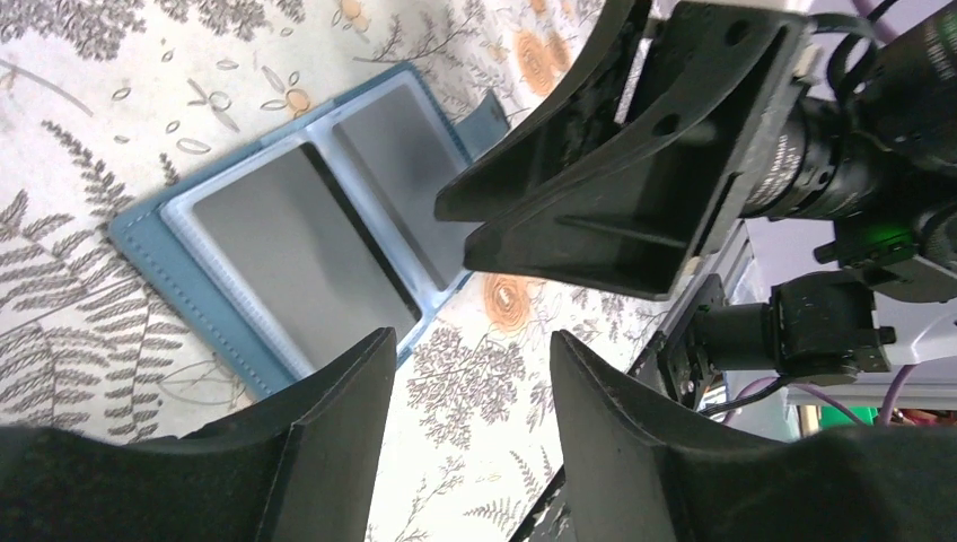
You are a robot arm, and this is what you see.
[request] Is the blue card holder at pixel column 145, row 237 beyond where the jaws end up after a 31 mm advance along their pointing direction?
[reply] No
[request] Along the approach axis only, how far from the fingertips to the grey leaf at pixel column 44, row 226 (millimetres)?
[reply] Roughly 13 mm ahead of the tips.
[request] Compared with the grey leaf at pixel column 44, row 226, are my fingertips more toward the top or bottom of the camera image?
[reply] The fingertips are closer to the bottom edge than the grey leaf at pixel column 44, row 226.
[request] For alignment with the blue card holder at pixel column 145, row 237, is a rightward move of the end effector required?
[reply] No
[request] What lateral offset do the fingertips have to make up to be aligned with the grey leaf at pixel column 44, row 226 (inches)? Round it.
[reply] Just about 5 in to the left.
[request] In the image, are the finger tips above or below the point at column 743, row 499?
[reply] In the image, the finger tips are above the point at column 743, row 499.
